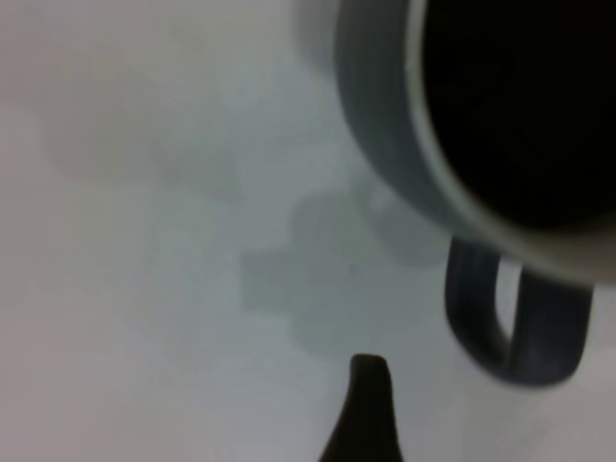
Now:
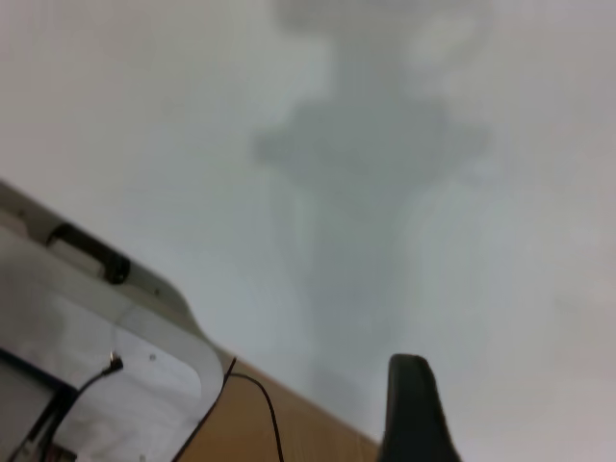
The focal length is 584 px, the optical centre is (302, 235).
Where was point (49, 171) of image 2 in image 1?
out of view
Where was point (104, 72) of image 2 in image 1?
out of view
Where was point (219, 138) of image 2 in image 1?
out of view
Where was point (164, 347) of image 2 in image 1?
out of view
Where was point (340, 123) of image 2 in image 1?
out of view
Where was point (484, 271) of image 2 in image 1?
out of view
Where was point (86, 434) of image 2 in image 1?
out of view
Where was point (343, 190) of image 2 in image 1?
out of view
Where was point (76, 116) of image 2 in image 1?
out of view
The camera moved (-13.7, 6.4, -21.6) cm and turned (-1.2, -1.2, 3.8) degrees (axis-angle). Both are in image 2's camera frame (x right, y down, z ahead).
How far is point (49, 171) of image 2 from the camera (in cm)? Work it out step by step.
Match in image 1: out of view, so can't triangulate
Depth by eye ≈ 41.5 cm
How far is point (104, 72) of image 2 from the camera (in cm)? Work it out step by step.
Match in image 1: out of view, so can't triangulate
Depth by eye ≈ 39.6 cm
